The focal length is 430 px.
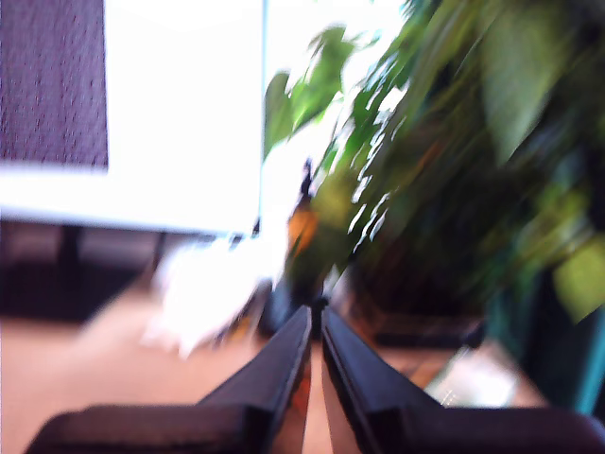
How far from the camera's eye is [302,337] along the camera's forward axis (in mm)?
107

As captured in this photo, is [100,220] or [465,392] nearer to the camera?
[465,392]

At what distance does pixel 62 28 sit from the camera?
0.413m

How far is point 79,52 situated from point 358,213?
0.311 metres

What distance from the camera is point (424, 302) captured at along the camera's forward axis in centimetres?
52.7

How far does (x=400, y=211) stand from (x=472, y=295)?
15.3 cm

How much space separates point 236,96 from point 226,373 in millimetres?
270

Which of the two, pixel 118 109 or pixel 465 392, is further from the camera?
pixel 118 109

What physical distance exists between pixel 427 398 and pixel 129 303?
0.522 meters

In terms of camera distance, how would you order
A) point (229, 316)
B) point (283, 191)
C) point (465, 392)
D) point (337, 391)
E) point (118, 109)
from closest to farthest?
point (337, 391) → point (465, 392) → point (118, 109) → point (229, 316) → point (283, 191)

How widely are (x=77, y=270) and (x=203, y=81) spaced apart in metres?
0.345

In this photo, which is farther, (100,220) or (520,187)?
(100,220)

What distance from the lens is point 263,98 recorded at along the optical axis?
420 millimetres

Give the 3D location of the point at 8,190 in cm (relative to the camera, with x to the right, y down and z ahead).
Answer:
(-31.1, -3.8, 44.9)

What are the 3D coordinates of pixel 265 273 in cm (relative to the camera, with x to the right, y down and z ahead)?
(-5.5, 6.1, 55.4)

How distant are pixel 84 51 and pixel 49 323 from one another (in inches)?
11.43

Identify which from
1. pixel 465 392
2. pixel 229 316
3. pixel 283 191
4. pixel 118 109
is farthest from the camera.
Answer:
pixel 283 191

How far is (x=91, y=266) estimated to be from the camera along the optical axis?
24.17 inches

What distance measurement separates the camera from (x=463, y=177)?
39.8cm

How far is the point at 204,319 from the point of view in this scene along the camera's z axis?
1.523 ft

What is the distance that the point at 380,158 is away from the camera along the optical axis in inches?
16.09

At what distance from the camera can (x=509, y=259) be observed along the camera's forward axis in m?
0.412

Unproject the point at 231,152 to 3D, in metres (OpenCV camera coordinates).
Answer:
(-0.077, -0.075, 0.431)
